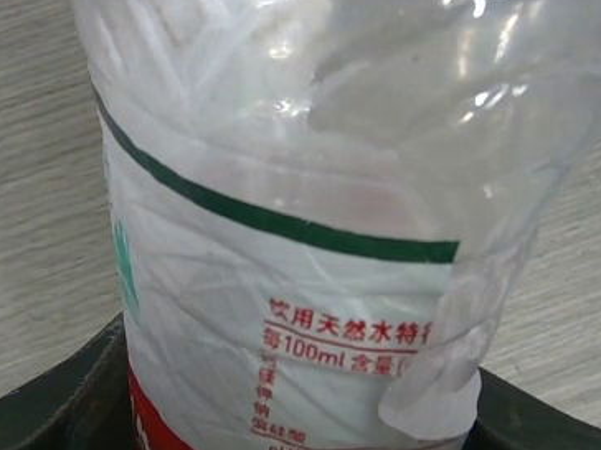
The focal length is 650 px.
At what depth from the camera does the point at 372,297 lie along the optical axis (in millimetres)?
72

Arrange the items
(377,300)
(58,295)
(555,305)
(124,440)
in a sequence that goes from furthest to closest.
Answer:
(555,305) → (58,295) → (124,440) → (377,300)

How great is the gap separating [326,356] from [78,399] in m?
0.04

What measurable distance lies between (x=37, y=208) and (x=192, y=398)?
13.6cm

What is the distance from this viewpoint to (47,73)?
191 millimetres

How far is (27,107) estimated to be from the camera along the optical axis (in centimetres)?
19.2

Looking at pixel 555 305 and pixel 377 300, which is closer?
pixel 377 300

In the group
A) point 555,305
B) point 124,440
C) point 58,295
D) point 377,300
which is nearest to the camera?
point 377,300

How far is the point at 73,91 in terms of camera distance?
0.19 meters

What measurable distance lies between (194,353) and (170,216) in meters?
0.02

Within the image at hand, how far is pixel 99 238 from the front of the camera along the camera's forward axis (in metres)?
0.20

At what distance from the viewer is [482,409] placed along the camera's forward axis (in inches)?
3.56

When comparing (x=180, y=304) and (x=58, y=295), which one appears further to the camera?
(x=58, y=295)

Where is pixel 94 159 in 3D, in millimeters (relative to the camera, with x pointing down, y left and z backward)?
(-20, 63, -197)

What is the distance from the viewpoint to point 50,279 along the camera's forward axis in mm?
201

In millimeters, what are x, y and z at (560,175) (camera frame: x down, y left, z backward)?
(-17, -87, -220)

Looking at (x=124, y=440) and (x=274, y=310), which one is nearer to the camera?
(x=274, y=310)

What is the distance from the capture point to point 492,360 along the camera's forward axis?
22.8 cm

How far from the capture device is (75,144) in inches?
7.70

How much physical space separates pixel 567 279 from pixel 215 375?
0.597ft

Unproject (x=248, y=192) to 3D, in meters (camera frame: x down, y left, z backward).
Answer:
(-0.004, 0.006, -0.074)

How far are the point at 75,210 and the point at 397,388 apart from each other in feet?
0.49

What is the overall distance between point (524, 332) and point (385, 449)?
6.54 inches
